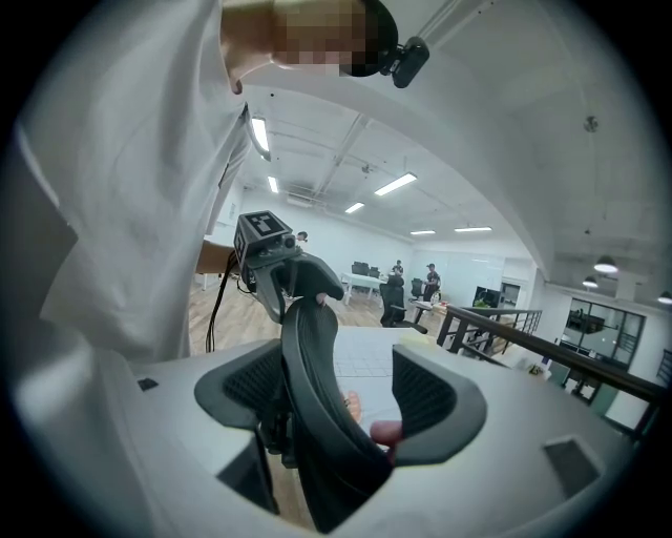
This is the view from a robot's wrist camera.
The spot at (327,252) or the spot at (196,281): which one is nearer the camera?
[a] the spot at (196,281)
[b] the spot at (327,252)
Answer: [a]
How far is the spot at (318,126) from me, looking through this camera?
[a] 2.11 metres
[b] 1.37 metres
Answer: [a]
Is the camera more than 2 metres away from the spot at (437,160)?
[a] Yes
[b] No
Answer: [a]
